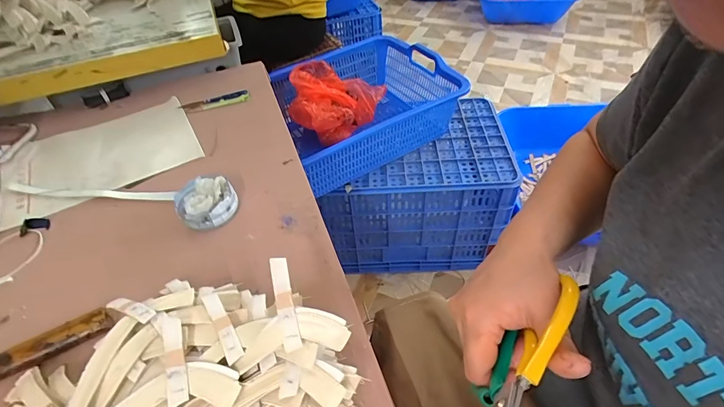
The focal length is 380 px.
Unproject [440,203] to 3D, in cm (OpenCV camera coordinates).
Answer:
(20.7, 0.1, 100.0)

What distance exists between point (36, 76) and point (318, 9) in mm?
695

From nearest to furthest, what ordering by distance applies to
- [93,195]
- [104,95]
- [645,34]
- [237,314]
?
1. [237,314]
2. [93,195]
3. [104,95]
4. [645,34]

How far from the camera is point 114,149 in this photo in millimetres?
568

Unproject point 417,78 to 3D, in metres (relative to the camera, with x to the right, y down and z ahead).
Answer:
(0.166, -0.371, 1.131)

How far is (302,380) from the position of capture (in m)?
0.29

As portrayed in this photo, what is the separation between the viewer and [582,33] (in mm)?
2132

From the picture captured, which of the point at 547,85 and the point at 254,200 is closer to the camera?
the point at 254,200

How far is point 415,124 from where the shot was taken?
94.7cm

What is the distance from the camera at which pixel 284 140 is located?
1.904 feet

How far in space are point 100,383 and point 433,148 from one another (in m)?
0.90

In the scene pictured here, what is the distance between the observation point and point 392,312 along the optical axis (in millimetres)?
470

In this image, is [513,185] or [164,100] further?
[513,185]

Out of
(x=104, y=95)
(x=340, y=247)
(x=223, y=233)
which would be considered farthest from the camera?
(x=340, y=247)

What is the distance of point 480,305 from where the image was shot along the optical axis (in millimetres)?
270

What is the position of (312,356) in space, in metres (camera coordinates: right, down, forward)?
(-0.038, 0.116, 0.288)

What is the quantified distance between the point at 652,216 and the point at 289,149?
0.44 metres

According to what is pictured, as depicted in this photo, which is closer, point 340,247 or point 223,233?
point 223,233

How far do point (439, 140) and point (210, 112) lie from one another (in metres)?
0.62

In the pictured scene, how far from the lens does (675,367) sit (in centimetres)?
20.5

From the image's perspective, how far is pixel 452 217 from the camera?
3.419 ft

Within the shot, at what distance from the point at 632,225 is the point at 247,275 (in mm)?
350

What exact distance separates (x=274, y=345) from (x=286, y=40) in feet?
3.21
